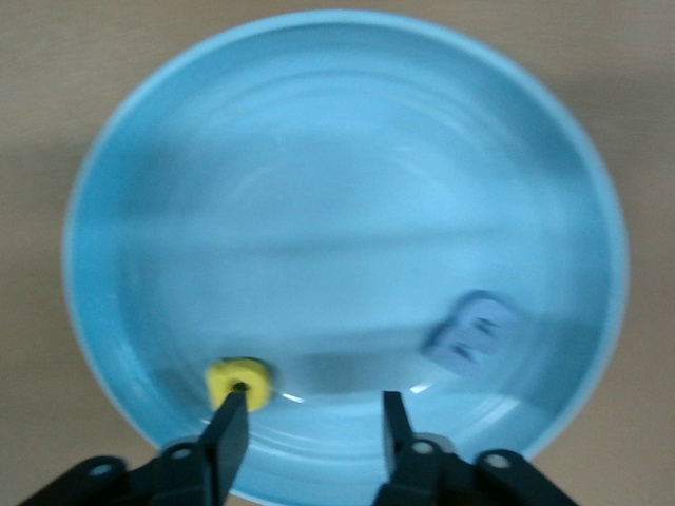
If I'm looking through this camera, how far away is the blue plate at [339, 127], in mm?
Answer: 140 mm or so.
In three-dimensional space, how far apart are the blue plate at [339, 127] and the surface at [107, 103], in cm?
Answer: The distance is about 8.4 cm.
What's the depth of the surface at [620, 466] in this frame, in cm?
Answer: It's roughly 19.6 cm from the lens.
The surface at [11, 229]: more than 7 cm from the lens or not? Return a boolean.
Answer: True
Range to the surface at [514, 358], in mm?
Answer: Looks like 168 mm.
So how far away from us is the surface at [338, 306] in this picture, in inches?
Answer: About 6.5 in from the camera.
